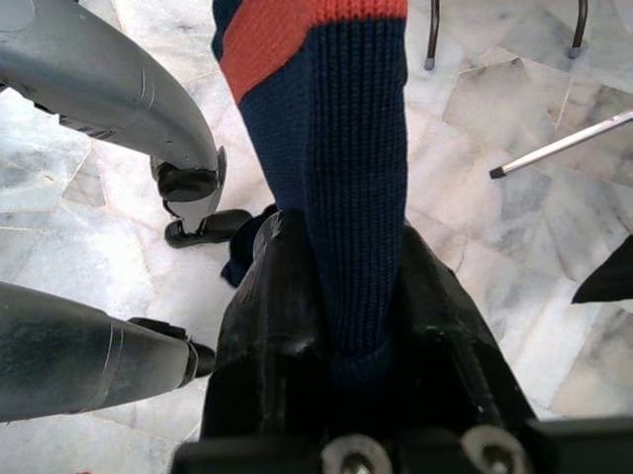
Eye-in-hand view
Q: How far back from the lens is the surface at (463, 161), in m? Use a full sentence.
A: The surface at (463, 161) appears at a camera distance of 1.021 m.
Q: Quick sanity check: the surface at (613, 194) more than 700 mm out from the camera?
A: Yep.
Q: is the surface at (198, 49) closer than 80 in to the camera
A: Yep.
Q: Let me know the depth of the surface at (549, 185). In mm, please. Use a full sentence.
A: In this image, the depth of the surface at (549, 185) is roughly 1030 mm.
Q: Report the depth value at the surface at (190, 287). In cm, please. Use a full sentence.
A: Looking through the camera, the surface at (190, 287) is about 85.5 cm away.
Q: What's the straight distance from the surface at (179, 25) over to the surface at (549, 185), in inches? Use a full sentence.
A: Between the surface at (179, 25) and the surface at (549, 185), the distance is 40.8 in.
